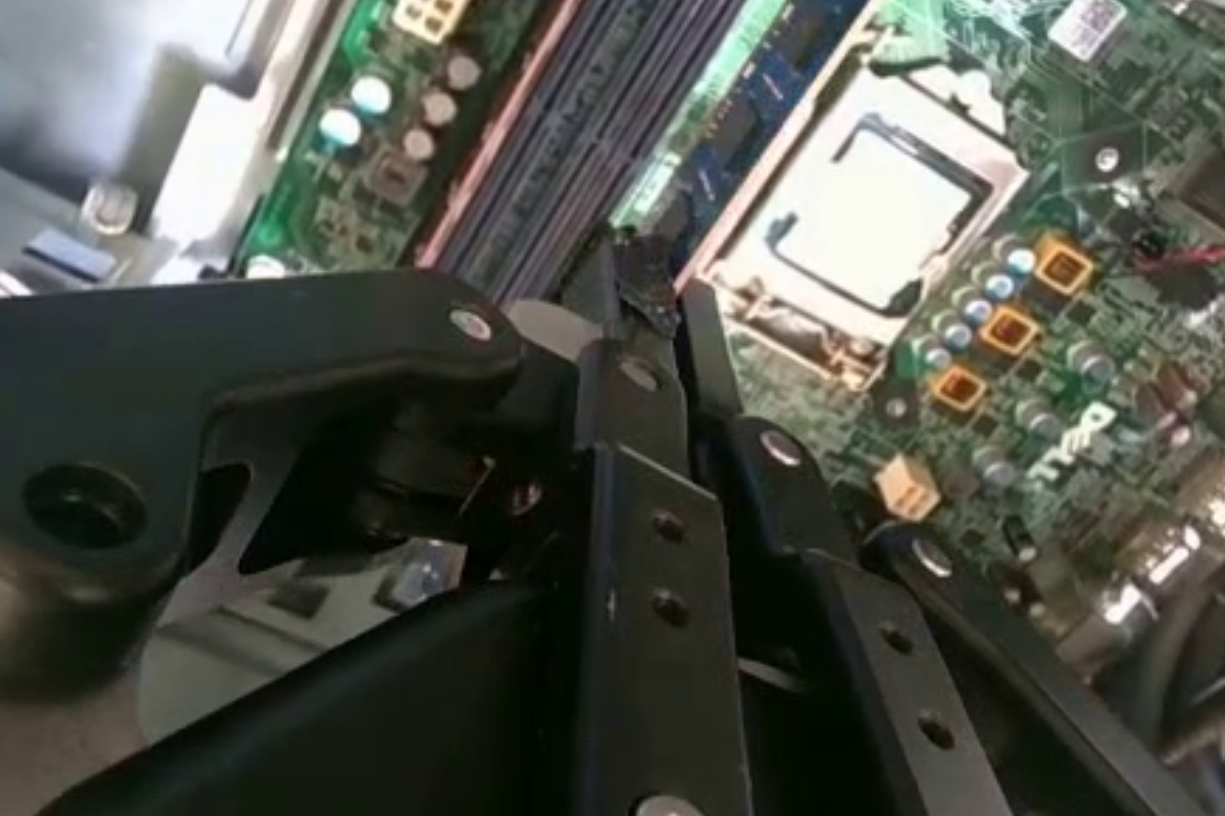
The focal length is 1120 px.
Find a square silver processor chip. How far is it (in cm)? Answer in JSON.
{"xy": [899, 178], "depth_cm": 24.1}
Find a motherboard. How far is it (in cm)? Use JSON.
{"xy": [1026, 37], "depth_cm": 23.1}
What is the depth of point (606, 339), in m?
0.131
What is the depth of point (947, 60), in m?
0.232
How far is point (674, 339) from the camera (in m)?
0.146
